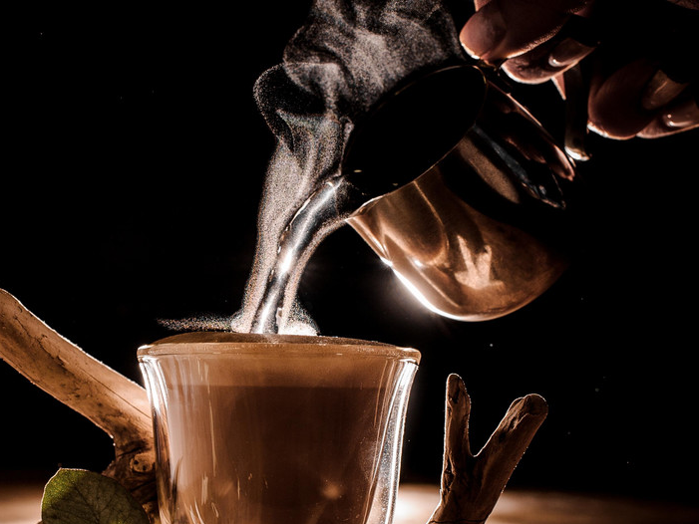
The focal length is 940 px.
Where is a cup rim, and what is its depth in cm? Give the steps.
Position in the image: (271, 346)
Endpoints: (138, 348), (418, 351)
Span in pixels = √((418 - 138)² + (351 - 348)²) = 280 px
True span ≈ 7.5 cm
Depth = focal length · true span / span in pixels = 940 · 7.5 / 280 = 25.2 cm
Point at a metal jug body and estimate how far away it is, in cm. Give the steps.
Position in the image: (462, 195)
Endpoints: (404, 88), (524, 305)
Span in pixels = √((524 - 404)² + (305 - 88)²) = 248 px
True span ≈ 7.6 cm
Depth = focal length · true span / span in pixels = 940 · 7.6 / 248 = 28.8 cm
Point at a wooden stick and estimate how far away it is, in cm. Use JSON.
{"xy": [33, 355], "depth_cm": 30.3}
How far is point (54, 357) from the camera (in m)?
0.304
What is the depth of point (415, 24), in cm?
35.2
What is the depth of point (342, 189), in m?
0.293
